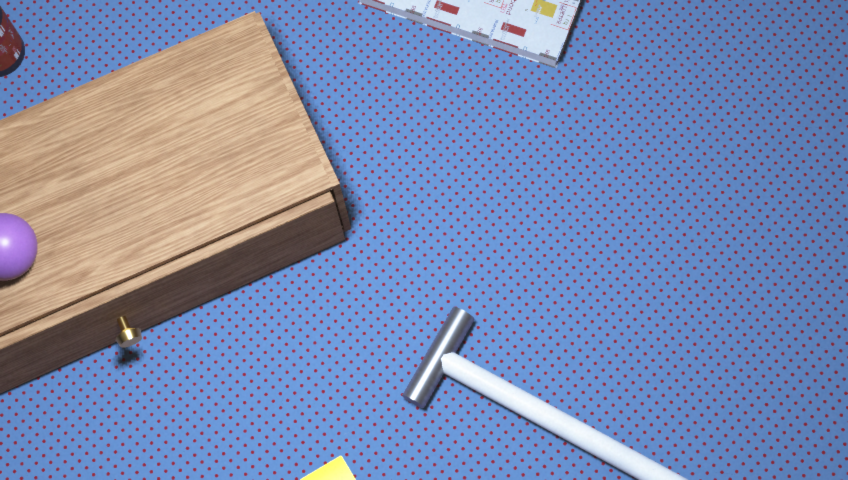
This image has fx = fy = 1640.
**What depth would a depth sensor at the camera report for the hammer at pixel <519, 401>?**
5.6 feet

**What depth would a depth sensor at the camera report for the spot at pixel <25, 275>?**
5.4 feet

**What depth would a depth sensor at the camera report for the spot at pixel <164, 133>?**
5.5 feet

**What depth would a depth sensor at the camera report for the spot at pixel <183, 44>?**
5.6 feet

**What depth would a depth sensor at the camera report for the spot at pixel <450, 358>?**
5.7 feet

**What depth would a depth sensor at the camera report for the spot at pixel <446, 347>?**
5.7 feet

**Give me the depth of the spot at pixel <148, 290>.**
5.5 feet

